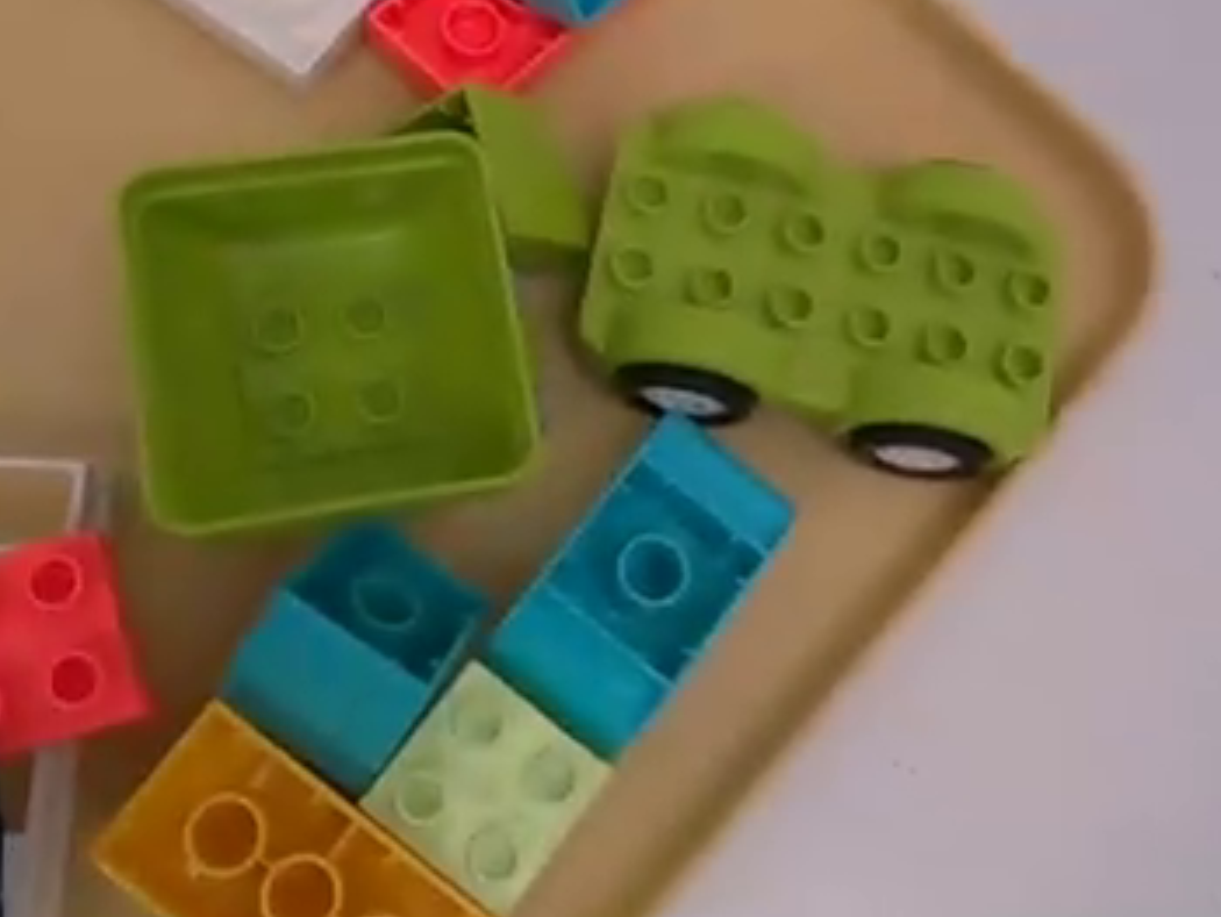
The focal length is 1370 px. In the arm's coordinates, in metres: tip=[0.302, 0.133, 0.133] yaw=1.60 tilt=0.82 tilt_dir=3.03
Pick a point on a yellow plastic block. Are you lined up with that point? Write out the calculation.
Yellow plastic block: at (228, 845)
Spot straight below the gripper: (466, 857)
Error right in the image ≈ -0.039 m
Error up in the image ≈ 0.002 m
Image right, in the arm's axes = (cos(yaw), sin(yaw)) = (cos(1.60), sin(1.60)) = (-0.029, 1.000)
Image up, in the arm's axes = (-sin(yaw), cos(yaw)) = (-1.000, -0.029)
Move = error right × image right + error up × image up = -0.039 × (-0.029, 1.000) + 0.002 × (-1.000, -0.029) = (-0.001, -0.039) m
New position = tip + move = (0.302, 0.133) + (-0.001, -0.039) = (0.301, 0.094) m
Length of the move = √((-0.001)² + (-0.039)²) = 0.039 m
Lined up (within 0.02 m)? 0.039 ≥ 0.02, so no
